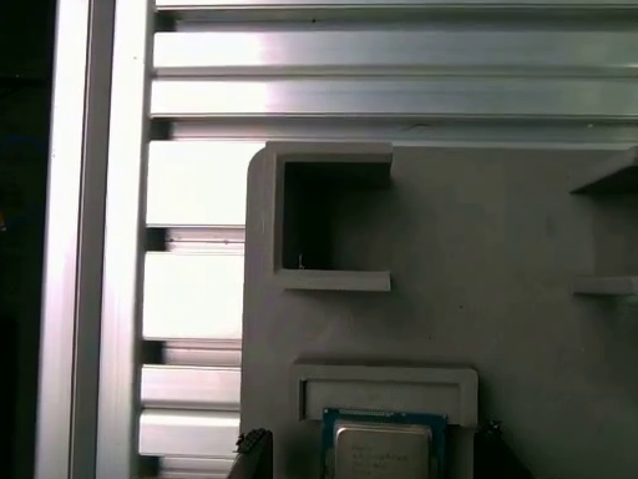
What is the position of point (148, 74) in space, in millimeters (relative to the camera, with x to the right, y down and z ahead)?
(-62, -60, 183)

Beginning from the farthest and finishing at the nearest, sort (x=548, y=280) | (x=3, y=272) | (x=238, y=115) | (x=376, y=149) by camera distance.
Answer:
(x=3, y=272), (x=238, y=115), (x=548, y=280), (x=376, y=149)

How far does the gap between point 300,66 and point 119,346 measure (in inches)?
4.66

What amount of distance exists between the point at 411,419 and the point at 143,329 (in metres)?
0.097

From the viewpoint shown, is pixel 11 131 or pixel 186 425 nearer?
pixel 186 425

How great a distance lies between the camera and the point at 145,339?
178 mm

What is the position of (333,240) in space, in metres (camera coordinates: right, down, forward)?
(0.005, 0.000, 0.165)

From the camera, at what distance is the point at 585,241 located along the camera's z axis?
0.156 metres

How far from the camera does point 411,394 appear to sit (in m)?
0.150

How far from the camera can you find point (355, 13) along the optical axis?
17.8 cm

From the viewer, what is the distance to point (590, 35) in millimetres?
169

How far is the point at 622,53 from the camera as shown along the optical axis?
167 millimetres

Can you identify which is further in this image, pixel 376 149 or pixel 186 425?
pixel 186 425

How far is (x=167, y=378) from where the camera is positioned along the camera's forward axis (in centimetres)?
17.5

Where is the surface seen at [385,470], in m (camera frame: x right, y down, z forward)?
(0.020, 0.069, 0.144)

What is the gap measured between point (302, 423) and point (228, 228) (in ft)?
0.232

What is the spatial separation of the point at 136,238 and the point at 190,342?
0.041 metres

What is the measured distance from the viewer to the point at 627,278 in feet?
0.400

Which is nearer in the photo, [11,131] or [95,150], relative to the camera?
[95,150]

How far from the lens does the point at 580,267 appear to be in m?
0.156

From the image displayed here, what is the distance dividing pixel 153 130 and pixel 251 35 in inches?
1.94

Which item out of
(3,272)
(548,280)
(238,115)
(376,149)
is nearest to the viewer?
(376,149)

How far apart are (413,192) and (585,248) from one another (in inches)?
2.31
